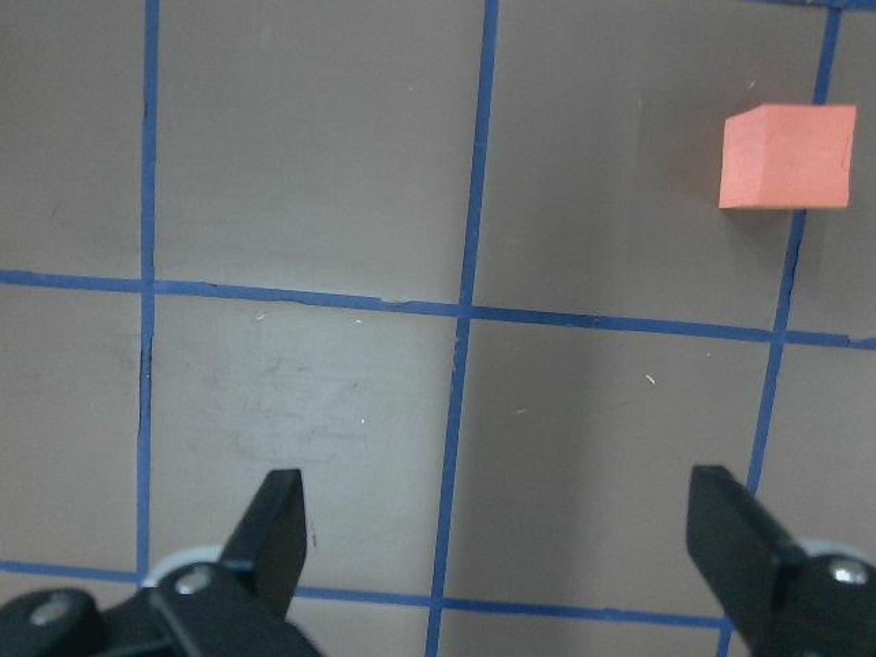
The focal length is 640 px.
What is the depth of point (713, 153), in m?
0.47
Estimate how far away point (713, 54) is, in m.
0.45
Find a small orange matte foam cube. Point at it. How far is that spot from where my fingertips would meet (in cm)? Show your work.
Where the fingertips would meet: pixel (495, 482), depth: about 15.9 cm
Small orange matte foam cube: pixel (786, 151), depth: about 40.8 cm
Forward = object depth - fingertip depth = 40.8 - 15.9 = 24.9 cm
Right of the fingertips: about 20.4 cm
Down from the fingertips: about -15.1 cm
Total distance = sqrt(forward^2 + right^2 + down^2) = sqrt(24.9^2 + 20.4^2 + (-15.1)^2) = 35.6 cm
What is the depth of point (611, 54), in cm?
45.5
